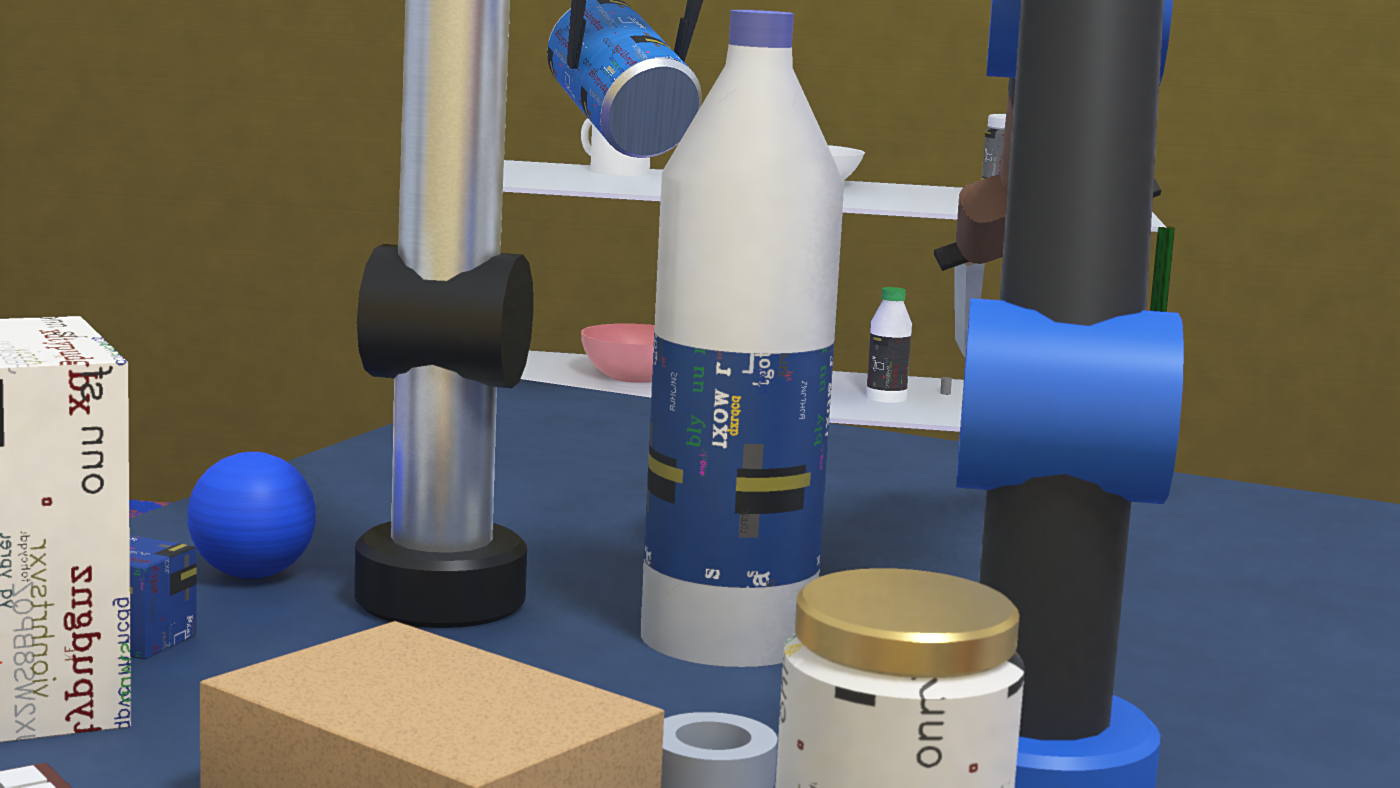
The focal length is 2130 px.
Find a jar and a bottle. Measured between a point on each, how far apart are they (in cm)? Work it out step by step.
Jar: at (900, 684), depth ~ 68.2 cm
Bottle: at (741, 361), depth ~ 99.9 cm
Gap in the image plane ~ 11.7 cm
Depth gap = 99.9 - 68.2 = 31.7 cm
Total distance = sqrt(gap in the image plane**2 + depth gap**2) = sqrt(11.7**2 + 31.7**2) = 33.8 cm
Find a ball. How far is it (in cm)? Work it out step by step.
Pixel: (251, 515)
Edges: (206, 560), (296, 470)
Apparent size = sqrt((296 - 206)**2 + (560 - 470)**2) = 127 px
Real size ~ 6.5 cm
Depth = focal length * real size / apparent size = 2130 * 6.5 / 127 = 109.0 cm
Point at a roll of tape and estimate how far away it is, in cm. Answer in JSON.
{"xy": [717, 752], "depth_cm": 87.3}
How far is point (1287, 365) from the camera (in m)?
3.762
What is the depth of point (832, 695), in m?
0.689
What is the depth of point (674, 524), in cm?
102.8
